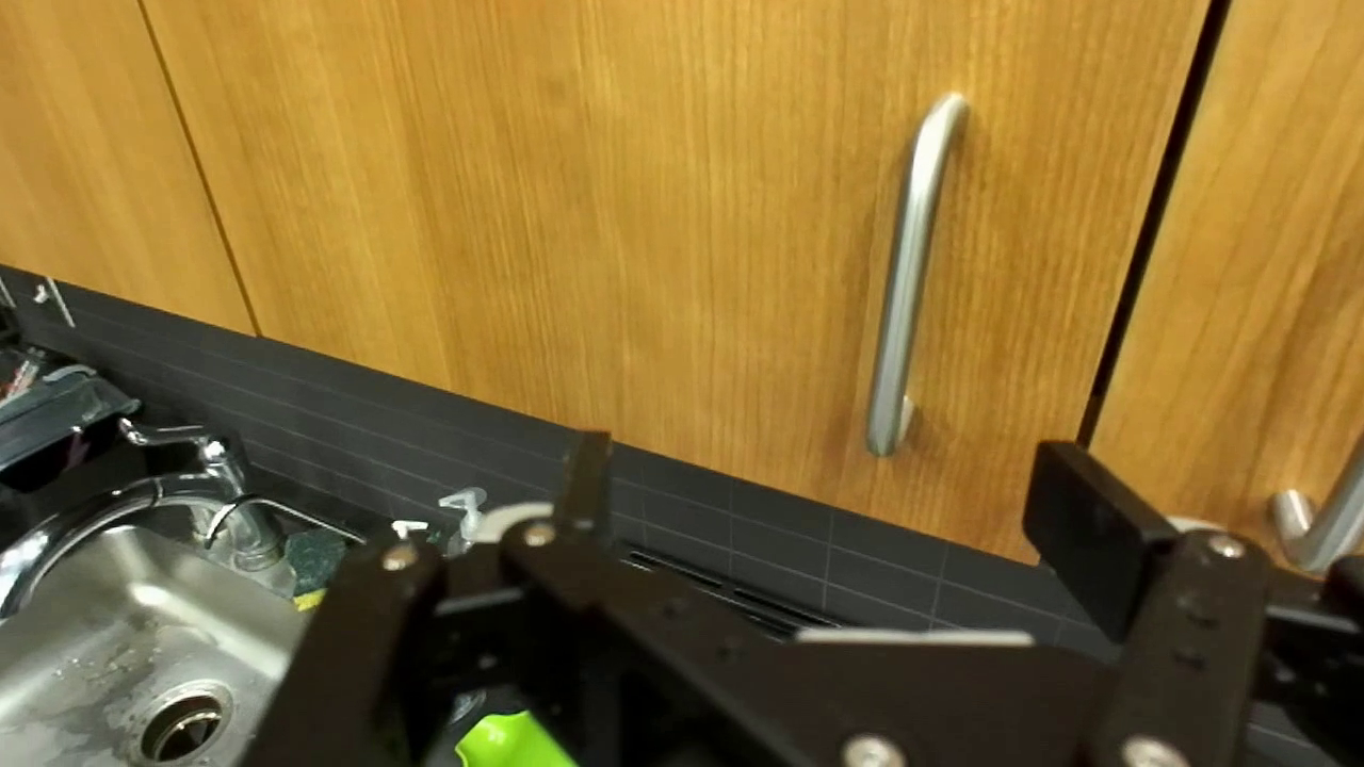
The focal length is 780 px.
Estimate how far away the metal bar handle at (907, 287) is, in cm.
20.7
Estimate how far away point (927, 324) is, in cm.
22.9
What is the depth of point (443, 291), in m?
0.322
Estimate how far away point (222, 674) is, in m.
0.969
